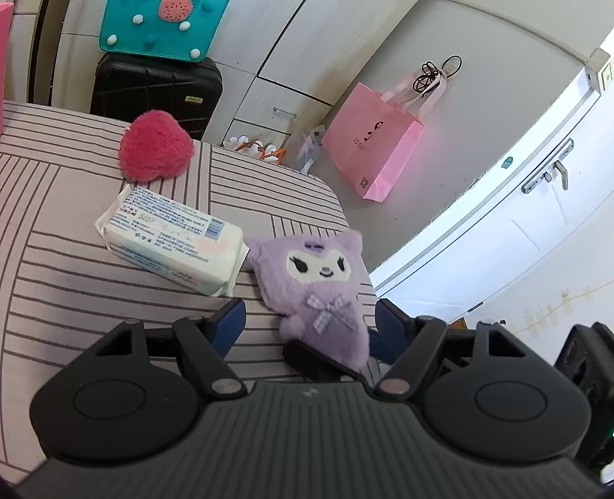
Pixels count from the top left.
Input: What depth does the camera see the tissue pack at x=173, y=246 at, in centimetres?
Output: 15 centimetres
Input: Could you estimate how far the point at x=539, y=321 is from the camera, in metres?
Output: 1.06 metres
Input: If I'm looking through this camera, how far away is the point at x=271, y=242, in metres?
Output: 0.19 metres
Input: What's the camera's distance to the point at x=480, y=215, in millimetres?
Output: 666 millimetres
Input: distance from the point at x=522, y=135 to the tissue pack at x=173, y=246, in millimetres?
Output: 681 millimetres
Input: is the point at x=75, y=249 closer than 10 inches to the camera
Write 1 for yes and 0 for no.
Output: 1
